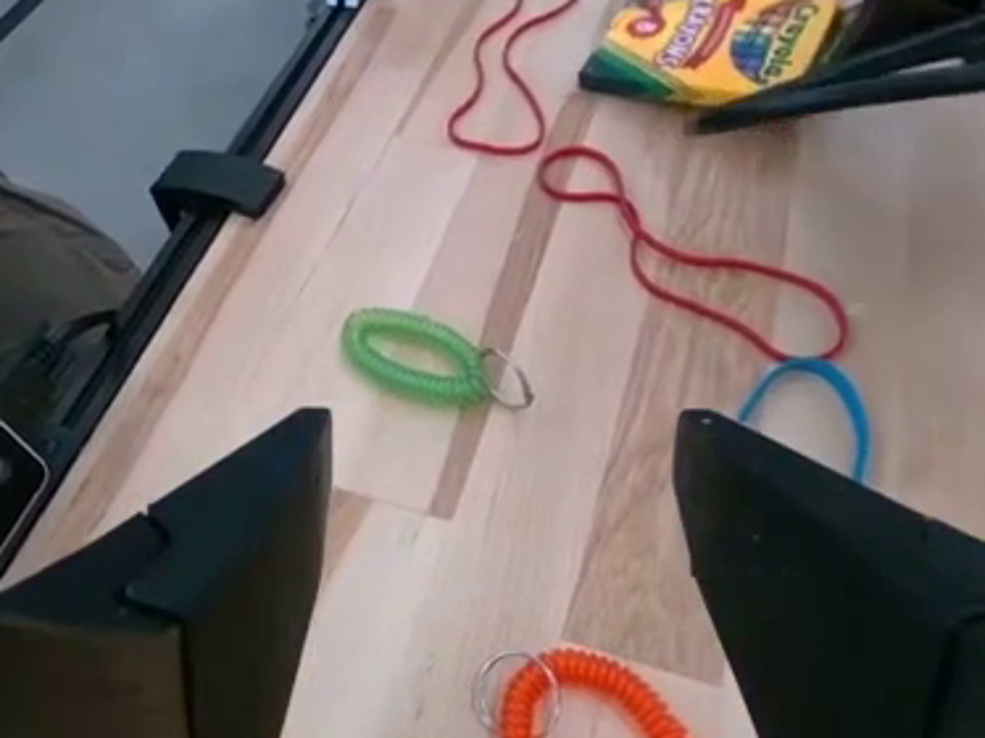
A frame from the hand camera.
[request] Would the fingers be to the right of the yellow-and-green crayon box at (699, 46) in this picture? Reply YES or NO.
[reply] NO
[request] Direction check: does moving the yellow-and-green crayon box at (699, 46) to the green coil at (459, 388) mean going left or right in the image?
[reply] Left
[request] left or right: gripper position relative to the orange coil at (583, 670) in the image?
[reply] Left
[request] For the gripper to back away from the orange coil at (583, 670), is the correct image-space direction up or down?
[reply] Up
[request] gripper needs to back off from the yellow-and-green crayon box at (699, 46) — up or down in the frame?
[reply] Down
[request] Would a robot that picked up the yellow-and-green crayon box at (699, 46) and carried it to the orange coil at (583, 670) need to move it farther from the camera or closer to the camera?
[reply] Closer
